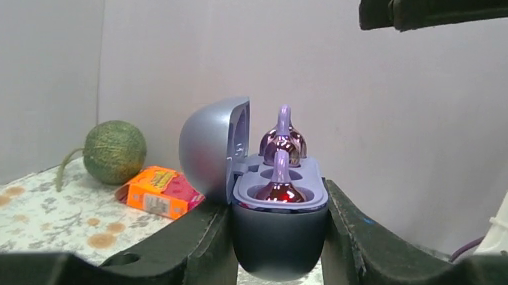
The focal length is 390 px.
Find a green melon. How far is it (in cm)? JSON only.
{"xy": [115, 148], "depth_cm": 71.3}
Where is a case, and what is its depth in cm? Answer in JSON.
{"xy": [279, 236], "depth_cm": 10.1}
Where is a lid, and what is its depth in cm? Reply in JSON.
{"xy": [215, 135], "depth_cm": 10.1}
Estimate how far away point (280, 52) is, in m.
0.744
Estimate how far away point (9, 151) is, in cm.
70.8
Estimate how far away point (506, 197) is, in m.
0.445
